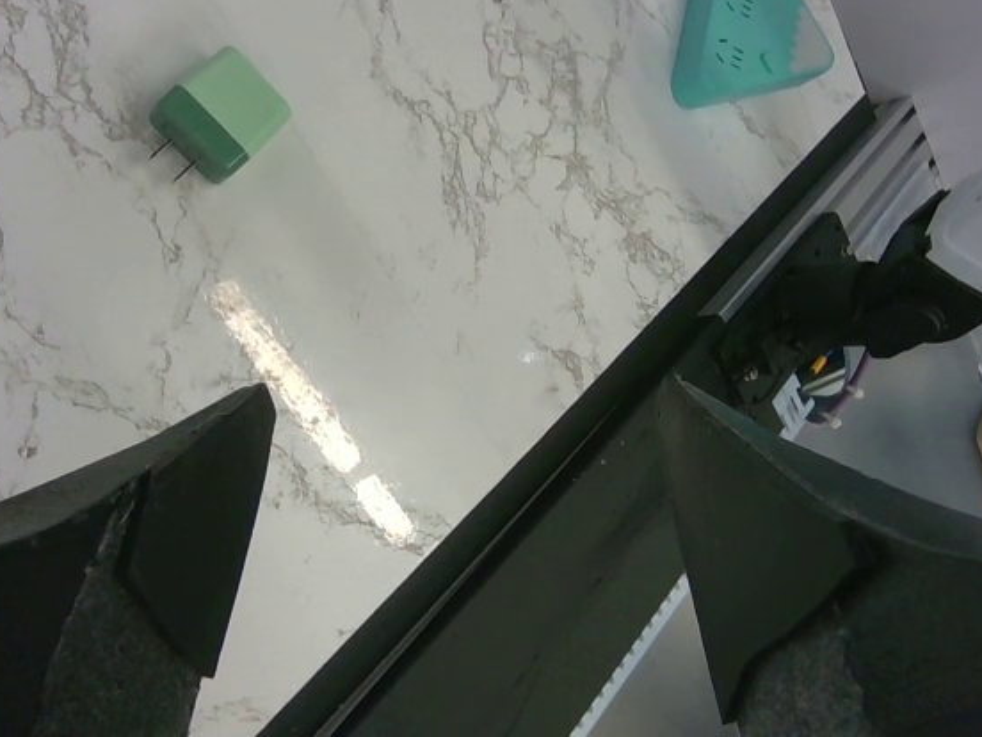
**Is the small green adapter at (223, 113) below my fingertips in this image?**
no

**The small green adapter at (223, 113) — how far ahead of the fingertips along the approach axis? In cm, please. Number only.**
17.1

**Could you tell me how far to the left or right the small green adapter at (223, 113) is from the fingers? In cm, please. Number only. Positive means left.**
10.2

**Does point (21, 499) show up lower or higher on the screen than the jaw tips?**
lower

